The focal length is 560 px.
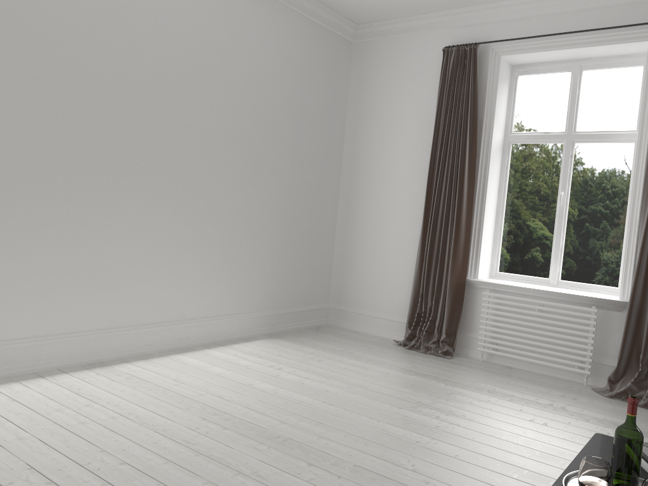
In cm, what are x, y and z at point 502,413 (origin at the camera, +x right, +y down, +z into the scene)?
(108, 104, 342)

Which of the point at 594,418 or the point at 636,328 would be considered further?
the point at 636,328

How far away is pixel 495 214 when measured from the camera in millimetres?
5096

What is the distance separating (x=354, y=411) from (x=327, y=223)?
2693 mm

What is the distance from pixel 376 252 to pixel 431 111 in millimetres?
1417

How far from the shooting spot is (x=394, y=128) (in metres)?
5.39

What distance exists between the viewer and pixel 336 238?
5.77 metres

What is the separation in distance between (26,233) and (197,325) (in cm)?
151

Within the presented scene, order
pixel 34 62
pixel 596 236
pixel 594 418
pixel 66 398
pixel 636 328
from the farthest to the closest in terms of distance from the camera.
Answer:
1. pixel 596 236
2. pixel 636 328
3. pixel 594 418
4. pixel 34 62
5. pixel 66 398

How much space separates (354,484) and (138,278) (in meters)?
2.28

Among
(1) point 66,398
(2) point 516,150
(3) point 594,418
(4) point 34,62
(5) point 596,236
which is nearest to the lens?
(1) point 66,398

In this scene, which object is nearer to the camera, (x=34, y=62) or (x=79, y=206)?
(x=34, y=62)

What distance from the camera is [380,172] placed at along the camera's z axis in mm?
5477

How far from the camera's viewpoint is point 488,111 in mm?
4846

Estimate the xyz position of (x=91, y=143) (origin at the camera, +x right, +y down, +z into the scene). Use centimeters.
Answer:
(-147, -63, 356)

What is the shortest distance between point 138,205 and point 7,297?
1012mm

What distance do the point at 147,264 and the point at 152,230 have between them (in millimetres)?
250

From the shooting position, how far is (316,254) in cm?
556

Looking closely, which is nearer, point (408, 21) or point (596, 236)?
point (596, 236)

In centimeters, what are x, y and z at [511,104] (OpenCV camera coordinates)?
(169, -125, 505)

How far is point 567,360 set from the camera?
4329mm

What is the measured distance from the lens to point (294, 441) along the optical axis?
2.71 meters

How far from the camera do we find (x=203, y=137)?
4274 millimetres
